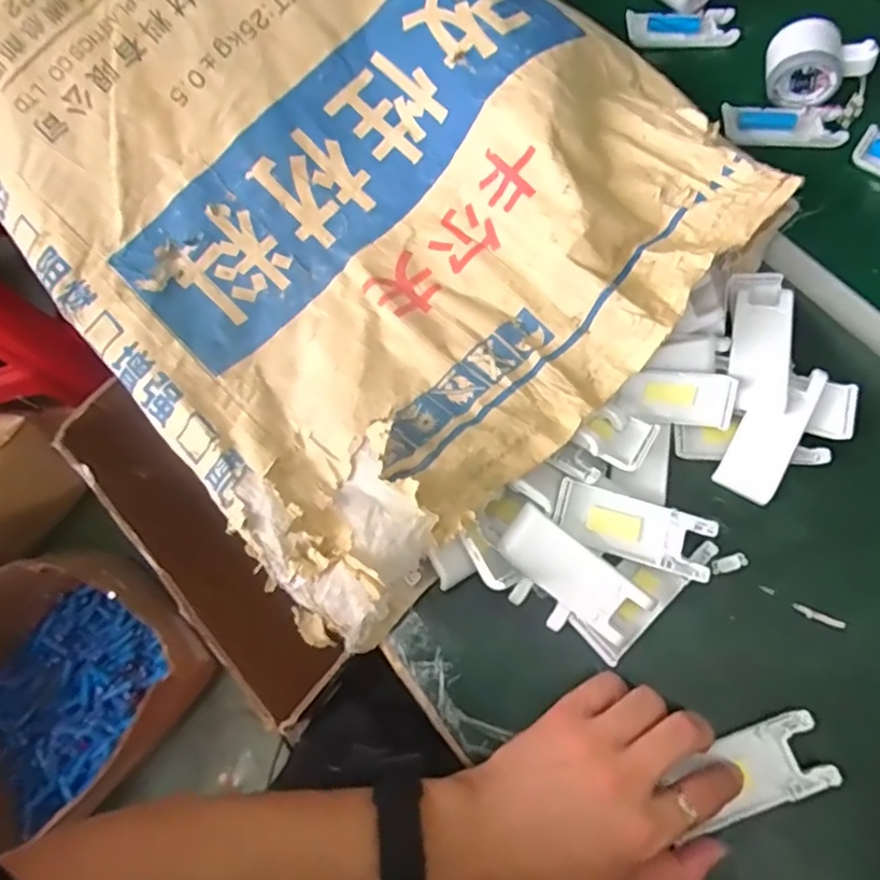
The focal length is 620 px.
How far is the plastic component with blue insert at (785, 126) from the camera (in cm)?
56.6
